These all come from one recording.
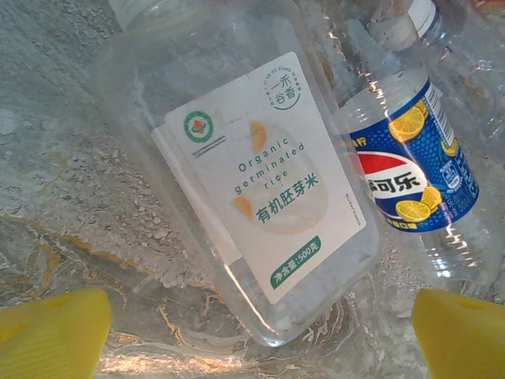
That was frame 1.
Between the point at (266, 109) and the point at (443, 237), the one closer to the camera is the point at (266, 109).
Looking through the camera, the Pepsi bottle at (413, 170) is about 16 cm away.
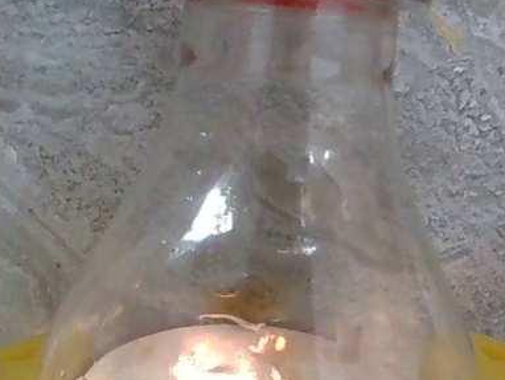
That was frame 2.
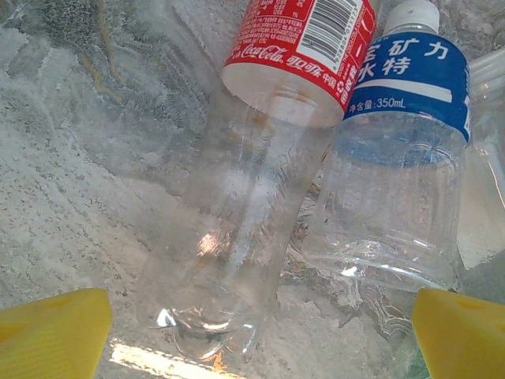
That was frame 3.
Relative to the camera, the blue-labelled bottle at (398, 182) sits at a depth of 13 cm.
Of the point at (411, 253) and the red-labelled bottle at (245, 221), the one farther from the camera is the red-labelled bottle at (245, 221).
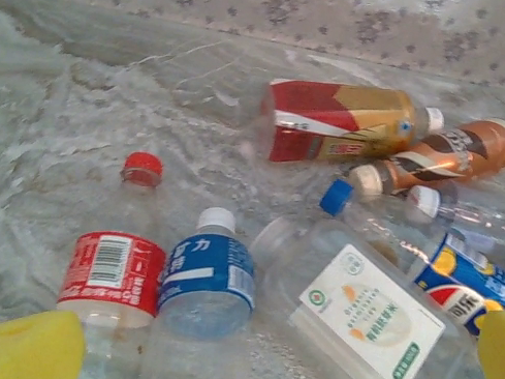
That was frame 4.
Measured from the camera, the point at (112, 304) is 25 cm away.
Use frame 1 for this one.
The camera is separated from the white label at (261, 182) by 12 cm.
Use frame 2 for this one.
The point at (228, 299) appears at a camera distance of 6 cm.
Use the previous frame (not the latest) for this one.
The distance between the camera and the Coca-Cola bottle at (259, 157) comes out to 18 cm.
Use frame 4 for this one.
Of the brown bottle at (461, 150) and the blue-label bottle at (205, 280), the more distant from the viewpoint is the brown bottle.
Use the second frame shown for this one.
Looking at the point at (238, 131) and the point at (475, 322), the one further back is the point at (475, 322).
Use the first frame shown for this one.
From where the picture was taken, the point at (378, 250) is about 15 cm away.
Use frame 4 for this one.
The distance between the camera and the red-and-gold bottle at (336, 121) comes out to 35 cm.
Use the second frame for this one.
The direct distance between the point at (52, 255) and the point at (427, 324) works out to 7 cm.
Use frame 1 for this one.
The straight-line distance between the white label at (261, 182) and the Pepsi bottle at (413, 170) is 9 cm.
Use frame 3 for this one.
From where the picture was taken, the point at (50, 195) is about 15 cm away.
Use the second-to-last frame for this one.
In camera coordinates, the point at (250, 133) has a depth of 18 cm.
